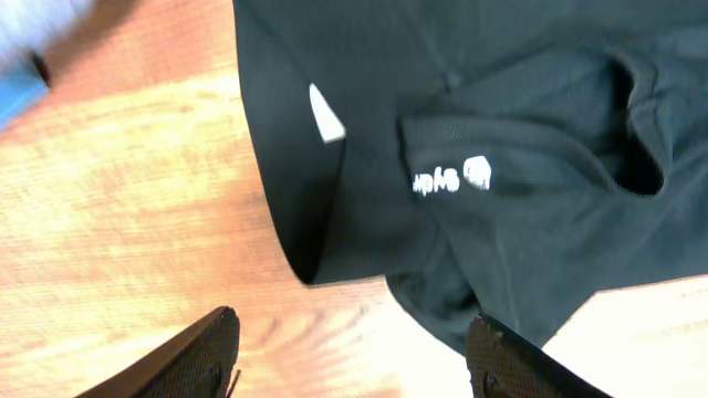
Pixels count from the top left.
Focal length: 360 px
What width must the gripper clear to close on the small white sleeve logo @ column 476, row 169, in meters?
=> 0.015 metres
